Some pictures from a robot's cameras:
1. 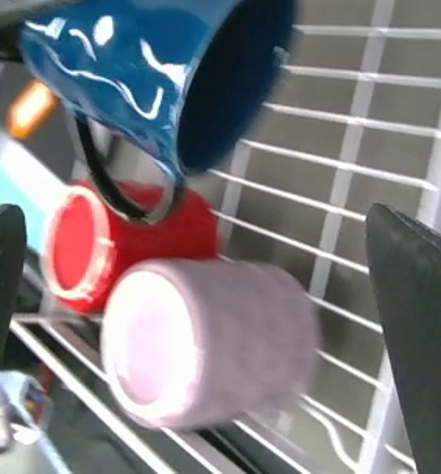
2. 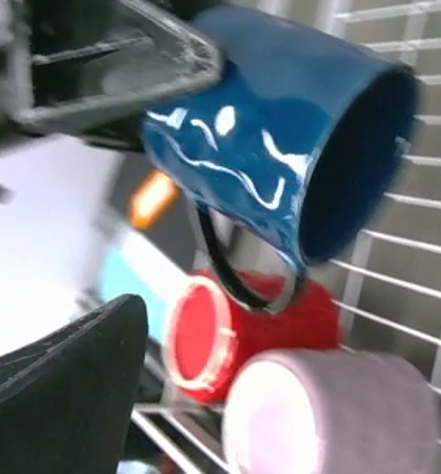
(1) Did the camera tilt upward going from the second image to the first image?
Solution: no
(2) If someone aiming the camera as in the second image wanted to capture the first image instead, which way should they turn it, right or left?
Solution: right
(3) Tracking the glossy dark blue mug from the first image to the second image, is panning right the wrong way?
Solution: no
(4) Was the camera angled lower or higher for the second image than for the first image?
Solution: higher
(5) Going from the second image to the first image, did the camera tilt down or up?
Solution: down
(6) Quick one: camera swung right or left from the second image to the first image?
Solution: right
